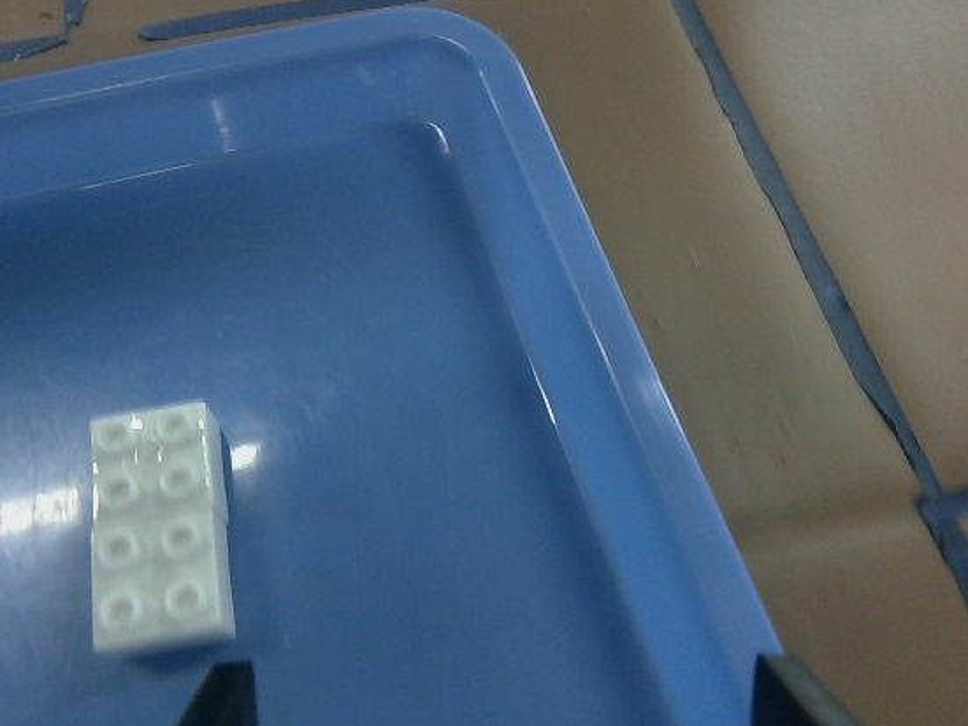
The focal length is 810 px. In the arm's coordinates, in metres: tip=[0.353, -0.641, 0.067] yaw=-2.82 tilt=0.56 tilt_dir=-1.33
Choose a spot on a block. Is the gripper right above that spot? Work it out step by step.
Block: at (160, 505)
Going straight down, the gripper lands at: (475, 711)
Offset right in the image ≈ -0.084 m
Offset up in the image ≈ 0.050 m
Image right, in the arm's axes = (cos(yaw), sin(yaw)) = (cos(-2.82), sin(-2.82)) = (-0.949, -0.316)
Image up, in the arm's axes = (-sin(yaw), cos(yaw)) = (0.316, -0.949)
Move = offset right · image right + offset up · image up = -0.084 · (-0.949, -0.316) + 0.050 · (0.316, -0.949) = (0.096, -0.021) m
Goal = tip + move = (0.353, -0.641) + (0.096, -0.021) = (0.449, -0.662) m
Distance to move = √(0.096² + (-0.021)²) = 0.098 m
Lined up (within 0.02 m)? 0.098 ≥ 0.02, so no
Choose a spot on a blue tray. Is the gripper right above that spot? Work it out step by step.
Blue tray: at (313, 229)
Going straight down, the gripper lands at: (475, 711)
Offset right in the image ≈ -0.051 m
Offset up in the image ≈ 0.154 m
Image right, in the arm's axes = (cos(yaw), sin(yaw)) = (cos(-2.82), sin(-2.82)) = (-0.949, -0.316)
Image up, in the arm's axes = (-sin(yaw), cos(yaw)) = (0.316, -0.949)
Move = offset right · image right + offset up · image up = -0.051 · (-0.949, -0.316) + 0.154 · (0.316, -0.949) = (0.097, -0.130) m
Goal = tip + move = (0.353, -0.641) + (0.097, -0.130) = (0.450, -0.771) m
Distance to move = √(0.097² + (-0.130)²) = 0.162 m
Lined up (within 0.02 m)? 0.162 ≥ 0.02, so no
